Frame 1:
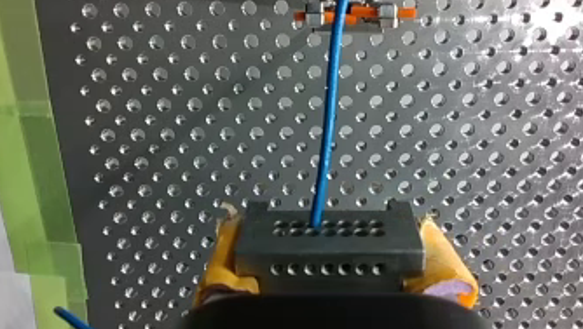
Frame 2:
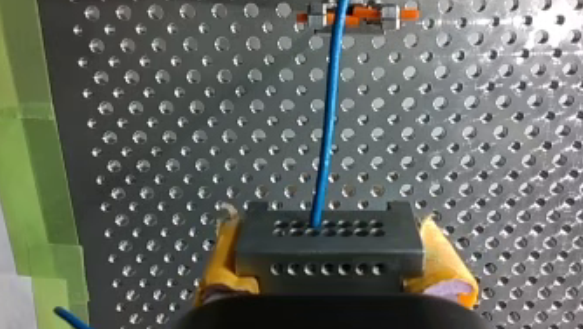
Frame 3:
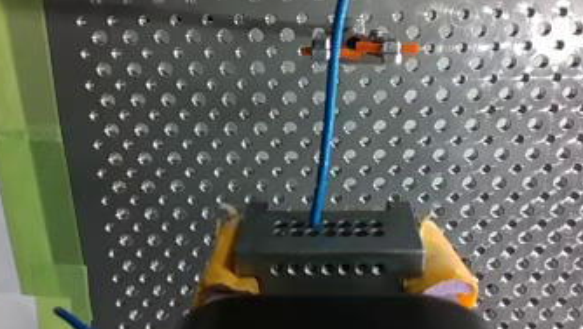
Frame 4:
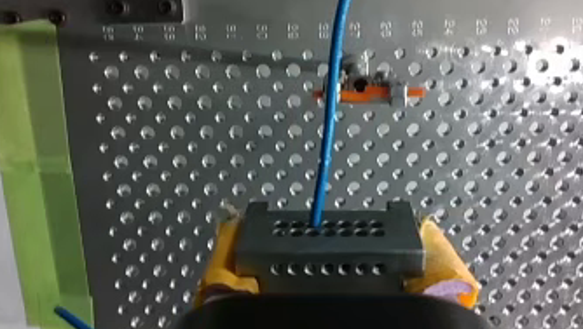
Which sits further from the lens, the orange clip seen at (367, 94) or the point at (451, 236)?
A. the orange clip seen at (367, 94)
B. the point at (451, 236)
B. the point at (451, 236)
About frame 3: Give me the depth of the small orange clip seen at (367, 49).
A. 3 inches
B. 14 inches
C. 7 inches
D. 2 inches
C. 7 inches
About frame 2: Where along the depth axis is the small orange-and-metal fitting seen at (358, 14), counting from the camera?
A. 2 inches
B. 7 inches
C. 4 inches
B. 7 inches
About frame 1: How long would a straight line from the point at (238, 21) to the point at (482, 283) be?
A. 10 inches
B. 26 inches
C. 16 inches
A. 10 inches
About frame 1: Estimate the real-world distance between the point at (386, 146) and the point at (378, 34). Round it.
3 inches
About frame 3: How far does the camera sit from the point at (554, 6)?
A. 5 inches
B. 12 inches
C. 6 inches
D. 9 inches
B. 12 inches
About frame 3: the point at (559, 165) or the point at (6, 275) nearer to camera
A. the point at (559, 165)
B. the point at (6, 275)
A. the point at (559, 165)
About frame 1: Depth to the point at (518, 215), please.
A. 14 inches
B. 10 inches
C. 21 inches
A. 14 inches
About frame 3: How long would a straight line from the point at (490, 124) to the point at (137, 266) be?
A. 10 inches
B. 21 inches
A. 10 inches
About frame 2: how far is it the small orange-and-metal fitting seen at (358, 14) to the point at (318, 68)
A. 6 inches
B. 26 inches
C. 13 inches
A. 6 inches
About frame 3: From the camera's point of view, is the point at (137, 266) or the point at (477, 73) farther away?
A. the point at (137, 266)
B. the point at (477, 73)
A. the point at (137, 266)
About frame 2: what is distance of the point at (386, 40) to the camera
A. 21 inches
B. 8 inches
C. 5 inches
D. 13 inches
D. 13 inches
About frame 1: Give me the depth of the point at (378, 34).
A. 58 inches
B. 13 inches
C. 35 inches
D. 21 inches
B. 13 inches
